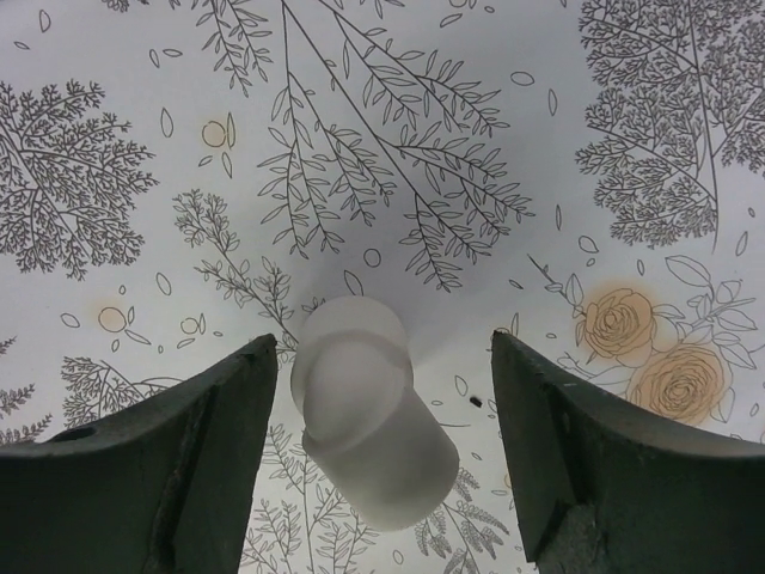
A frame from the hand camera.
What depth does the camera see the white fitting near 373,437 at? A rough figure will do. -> 12 cm
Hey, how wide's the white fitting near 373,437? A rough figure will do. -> 3 cm
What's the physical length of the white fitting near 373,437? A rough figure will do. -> 7 cm
